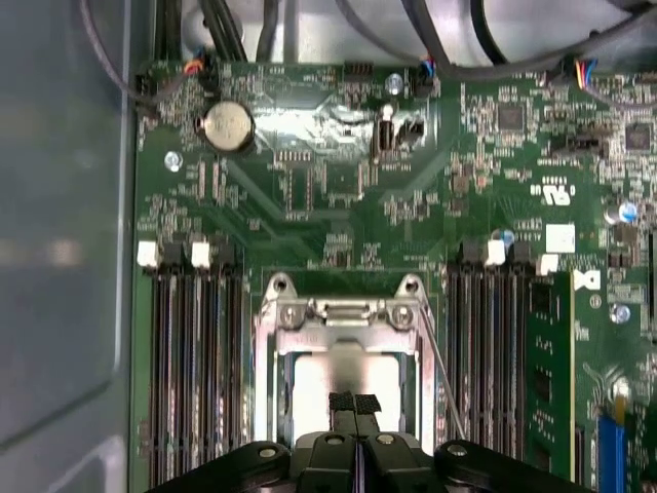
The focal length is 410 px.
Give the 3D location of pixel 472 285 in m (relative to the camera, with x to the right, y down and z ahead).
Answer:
(0.061, 0.014, 0.172)

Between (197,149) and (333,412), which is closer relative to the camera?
(333,412)

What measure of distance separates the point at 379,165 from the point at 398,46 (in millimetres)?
63

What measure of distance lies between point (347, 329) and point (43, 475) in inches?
4.33

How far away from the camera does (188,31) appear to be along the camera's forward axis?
0.19m

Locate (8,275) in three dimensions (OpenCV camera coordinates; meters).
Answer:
(-0.085, 0.006, 0.106)

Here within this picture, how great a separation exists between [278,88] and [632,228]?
16.5 cm

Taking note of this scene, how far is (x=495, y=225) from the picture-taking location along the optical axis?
0.580 feet

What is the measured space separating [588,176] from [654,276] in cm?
5.2

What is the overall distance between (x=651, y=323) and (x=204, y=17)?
24.4 cm

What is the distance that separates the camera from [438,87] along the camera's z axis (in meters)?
0.18

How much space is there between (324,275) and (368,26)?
0.395ft

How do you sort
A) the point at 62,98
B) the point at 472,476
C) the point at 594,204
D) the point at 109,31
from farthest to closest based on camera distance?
the point at 594,204 > the point at 109,31 > the point at 62,98 > the point at 472,476

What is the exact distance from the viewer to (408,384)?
17.2 centimetres

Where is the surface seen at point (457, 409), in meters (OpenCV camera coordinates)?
(0.055, 0.067, 0.172)

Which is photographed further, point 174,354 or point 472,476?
point 174,354

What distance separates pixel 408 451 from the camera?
10.6 centimetres

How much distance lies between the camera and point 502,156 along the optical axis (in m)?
0.18

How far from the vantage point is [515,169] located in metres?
0.18

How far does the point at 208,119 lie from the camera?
16.8cm

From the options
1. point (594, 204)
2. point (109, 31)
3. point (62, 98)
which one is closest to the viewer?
point (62, 98)

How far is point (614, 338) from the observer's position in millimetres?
177

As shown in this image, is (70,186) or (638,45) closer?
(70,186)
